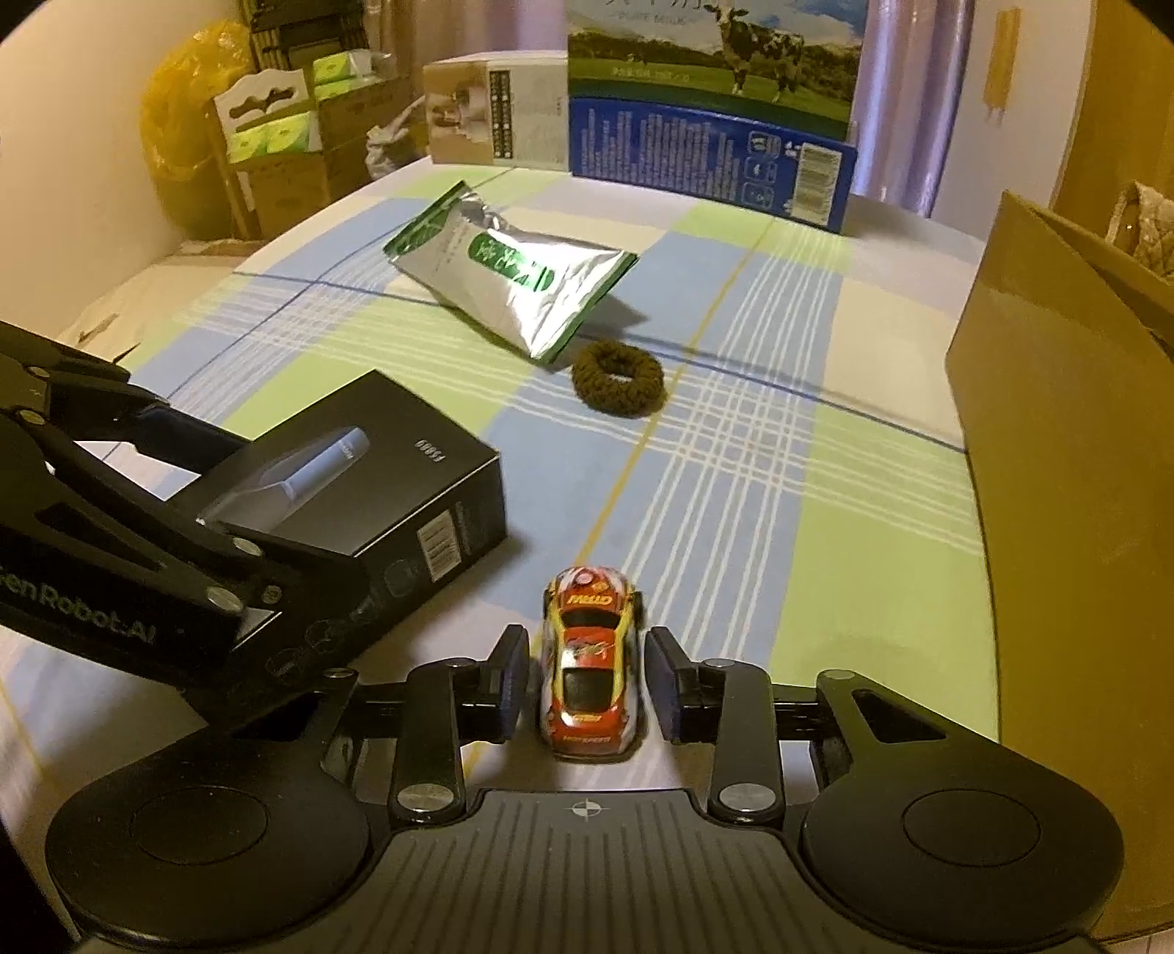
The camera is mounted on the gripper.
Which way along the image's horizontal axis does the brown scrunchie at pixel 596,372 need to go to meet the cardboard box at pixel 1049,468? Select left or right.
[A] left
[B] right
B
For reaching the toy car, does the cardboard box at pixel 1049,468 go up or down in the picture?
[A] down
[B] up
A
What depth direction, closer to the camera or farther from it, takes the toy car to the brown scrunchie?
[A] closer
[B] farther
B
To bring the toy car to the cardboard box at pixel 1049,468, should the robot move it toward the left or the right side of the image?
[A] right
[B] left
A
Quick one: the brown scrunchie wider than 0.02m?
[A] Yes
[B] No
A
